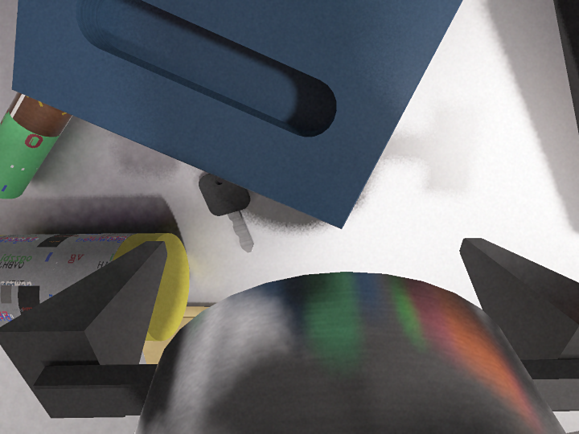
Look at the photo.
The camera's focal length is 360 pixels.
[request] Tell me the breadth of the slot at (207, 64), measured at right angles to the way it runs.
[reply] 17 mm
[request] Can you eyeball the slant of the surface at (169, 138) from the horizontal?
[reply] 0 deg
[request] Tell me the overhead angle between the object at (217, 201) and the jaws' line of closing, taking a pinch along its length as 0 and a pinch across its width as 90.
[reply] 71 deg
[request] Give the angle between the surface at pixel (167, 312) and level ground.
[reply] 90 deg
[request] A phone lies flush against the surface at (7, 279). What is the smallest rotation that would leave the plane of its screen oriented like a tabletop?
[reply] 38 deg
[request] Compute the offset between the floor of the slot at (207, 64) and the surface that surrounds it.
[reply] 11 mm
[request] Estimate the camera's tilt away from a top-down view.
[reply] 24 deg
